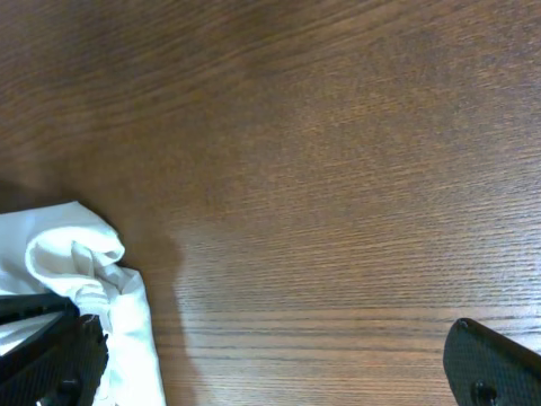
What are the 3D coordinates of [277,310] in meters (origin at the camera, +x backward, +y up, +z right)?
(-0.228, -0.067, 0.005)

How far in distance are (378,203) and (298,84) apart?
0.074 metres

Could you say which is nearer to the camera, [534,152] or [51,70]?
[534,152]

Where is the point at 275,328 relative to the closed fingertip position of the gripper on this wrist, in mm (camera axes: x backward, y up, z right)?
(-137, -45, 2)

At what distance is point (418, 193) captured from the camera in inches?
7.12

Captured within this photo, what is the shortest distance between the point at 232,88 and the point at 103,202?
125 millimetres

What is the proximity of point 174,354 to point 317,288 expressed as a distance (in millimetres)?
129

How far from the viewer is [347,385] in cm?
22.5

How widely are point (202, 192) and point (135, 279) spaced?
0.085 m

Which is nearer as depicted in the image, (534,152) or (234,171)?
(534,152)

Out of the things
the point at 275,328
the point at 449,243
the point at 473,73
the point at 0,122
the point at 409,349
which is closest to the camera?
the point at 473,73

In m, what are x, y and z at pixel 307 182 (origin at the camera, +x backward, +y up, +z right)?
(-0.199, 0.011, 0.020)

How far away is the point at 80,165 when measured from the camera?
0.251 meters

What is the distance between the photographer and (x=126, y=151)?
0.234m

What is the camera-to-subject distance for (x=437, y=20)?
158mm

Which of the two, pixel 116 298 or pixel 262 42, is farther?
pixel 116 298

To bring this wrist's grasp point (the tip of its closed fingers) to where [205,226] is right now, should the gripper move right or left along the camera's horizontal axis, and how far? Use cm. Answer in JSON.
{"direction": "left", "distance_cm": 4.1}

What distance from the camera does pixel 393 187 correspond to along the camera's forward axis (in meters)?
0.184

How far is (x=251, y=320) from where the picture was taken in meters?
0.237

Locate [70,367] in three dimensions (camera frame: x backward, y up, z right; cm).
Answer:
(-8.0, -3.6, -4.4)

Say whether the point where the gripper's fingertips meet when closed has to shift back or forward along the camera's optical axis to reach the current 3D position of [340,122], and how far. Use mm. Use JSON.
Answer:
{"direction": "forward", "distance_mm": 89}

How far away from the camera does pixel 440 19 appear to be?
0.158 meters

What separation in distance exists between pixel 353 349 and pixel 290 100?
0.485 feet

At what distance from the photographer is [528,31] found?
0.488 feet

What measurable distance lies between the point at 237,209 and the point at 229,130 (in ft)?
0.152

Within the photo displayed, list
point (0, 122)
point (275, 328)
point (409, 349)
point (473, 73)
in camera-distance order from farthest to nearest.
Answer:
point (0, 122), point (275, 328), point (409, 349), point (473, 73)

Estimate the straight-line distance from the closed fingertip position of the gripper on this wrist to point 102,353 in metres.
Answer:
0.045
